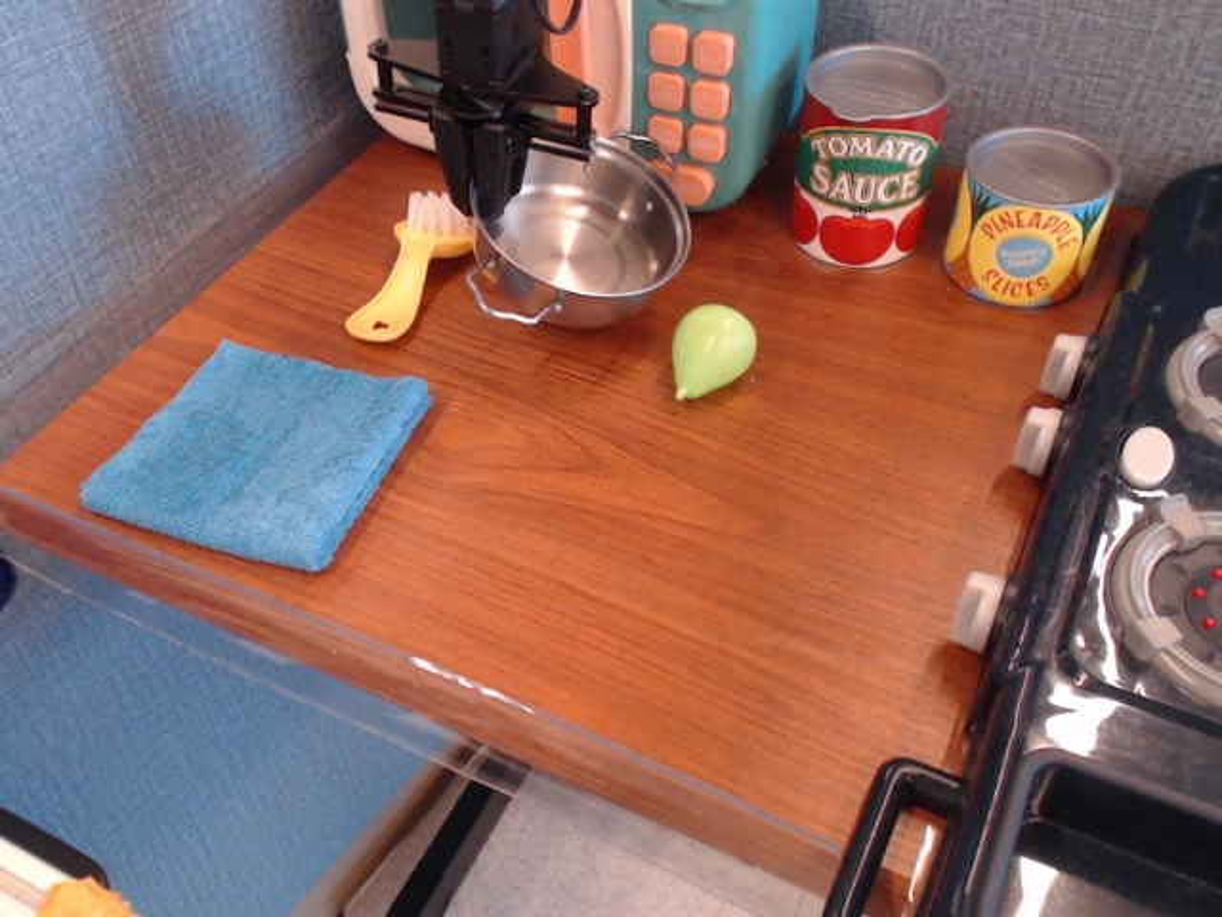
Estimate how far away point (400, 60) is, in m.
0.485
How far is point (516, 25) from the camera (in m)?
0.466
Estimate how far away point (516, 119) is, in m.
0.483
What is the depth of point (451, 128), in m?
0.489
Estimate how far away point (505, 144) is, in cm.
48.5
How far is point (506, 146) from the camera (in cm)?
48.5
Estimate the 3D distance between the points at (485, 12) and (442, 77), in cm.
3.9
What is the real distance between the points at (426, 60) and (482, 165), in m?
0.054
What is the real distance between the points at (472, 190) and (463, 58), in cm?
6.8
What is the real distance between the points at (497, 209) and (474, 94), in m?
0.055
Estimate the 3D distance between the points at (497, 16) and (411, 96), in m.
0.068
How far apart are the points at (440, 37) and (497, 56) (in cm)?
2.5
